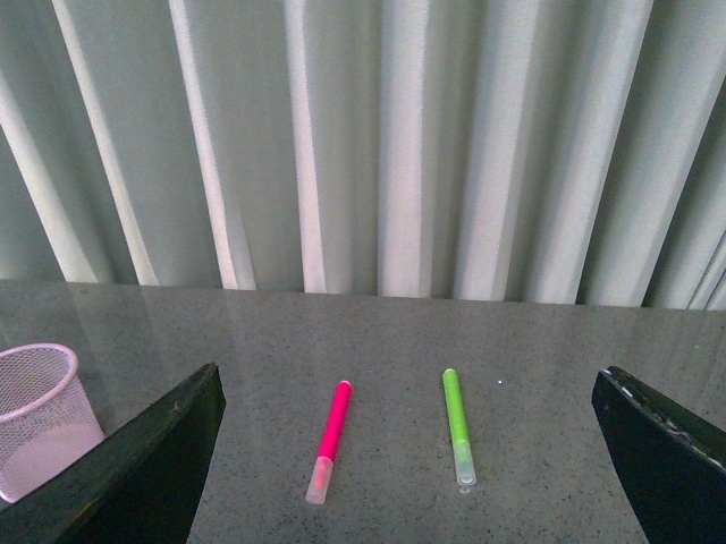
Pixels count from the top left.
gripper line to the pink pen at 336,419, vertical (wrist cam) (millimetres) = down: 262
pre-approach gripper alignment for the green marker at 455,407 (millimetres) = right: 81 and down: 262
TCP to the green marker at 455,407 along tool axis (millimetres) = 244
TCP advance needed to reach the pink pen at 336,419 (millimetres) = 228
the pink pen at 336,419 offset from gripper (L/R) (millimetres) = left: 35
